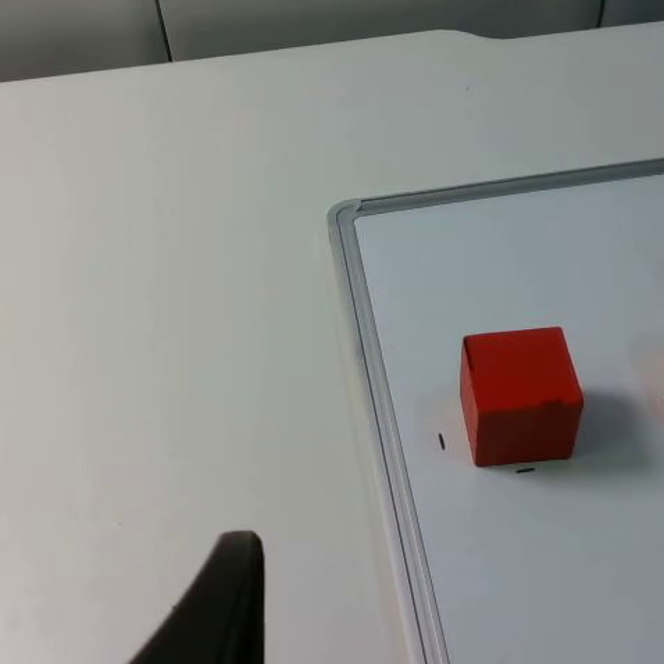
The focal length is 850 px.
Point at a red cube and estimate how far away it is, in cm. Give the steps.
Pixel: (521, 395)
Edges: (515, 331), (528, 461)
Apparent span = √((528 - 515)² + (461 - 331)²) = 131 px
Real span ≈ 6.8 cm
Depth = focal length · real span / apparent span = 850 · 6.8 / 131 = 44.1 cm
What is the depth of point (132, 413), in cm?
49.7
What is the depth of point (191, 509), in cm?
45.1
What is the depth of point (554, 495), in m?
0.434
